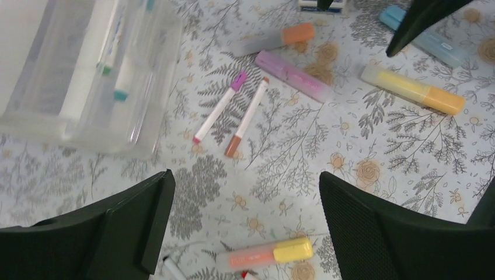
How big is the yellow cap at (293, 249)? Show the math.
Actual size ≈ 4.5 cm
Edges: (274, 253), (312, 247)
Size in the image = √((312 − 274)² + (253 − 247)²) = 38 px
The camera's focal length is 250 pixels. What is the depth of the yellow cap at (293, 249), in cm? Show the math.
Distance = focal length × actual size / size in the image = 250 × 4.5 / 38 = 29.6 cm
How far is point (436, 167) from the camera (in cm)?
29.7
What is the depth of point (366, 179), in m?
0.309
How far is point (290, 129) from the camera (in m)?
0.340
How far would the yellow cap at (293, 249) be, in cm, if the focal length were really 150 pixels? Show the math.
Distance = focal length × actual size / size in the image = 150 × 4.5 / 38 = 17.8 cm
